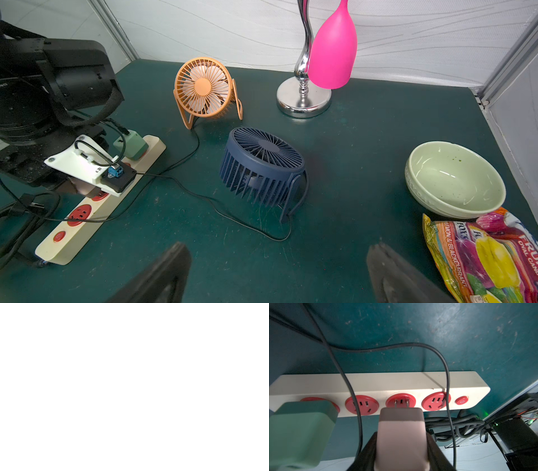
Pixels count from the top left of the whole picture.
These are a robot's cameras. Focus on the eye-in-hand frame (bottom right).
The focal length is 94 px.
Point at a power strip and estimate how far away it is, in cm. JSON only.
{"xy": [379, 384], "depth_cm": 10.0}
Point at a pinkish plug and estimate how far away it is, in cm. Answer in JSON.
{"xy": [401, 429], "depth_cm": 7.8}
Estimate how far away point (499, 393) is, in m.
0.18
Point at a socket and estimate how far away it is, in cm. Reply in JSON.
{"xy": [401, 397], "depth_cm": 10.1}
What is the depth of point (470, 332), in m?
0.09
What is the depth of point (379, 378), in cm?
10.5
